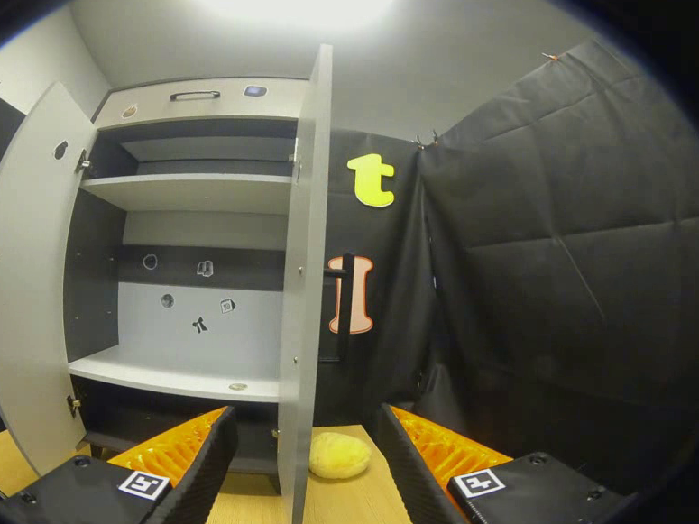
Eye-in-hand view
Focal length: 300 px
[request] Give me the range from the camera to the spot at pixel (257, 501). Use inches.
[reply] 5.6 in
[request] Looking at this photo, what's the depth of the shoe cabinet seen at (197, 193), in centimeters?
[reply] 19.6 cm
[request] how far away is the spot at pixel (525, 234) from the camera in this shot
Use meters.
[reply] 0.245 m
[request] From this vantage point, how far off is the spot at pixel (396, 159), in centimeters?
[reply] 44.6 cm
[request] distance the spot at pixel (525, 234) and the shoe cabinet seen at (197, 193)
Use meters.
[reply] 0.292 m
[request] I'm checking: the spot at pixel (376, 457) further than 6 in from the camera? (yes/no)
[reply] yes
